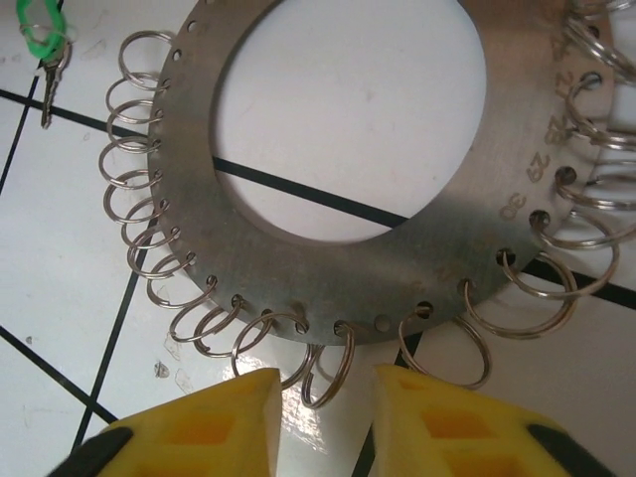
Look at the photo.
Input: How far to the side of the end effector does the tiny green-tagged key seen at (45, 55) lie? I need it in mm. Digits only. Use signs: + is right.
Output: -127
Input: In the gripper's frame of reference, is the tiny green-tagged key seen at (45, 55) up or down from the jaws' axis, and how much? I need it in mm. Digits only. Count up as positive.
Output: 70
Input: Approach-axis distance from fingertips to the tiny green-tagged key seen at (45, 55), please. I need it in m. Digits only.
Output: 0.128
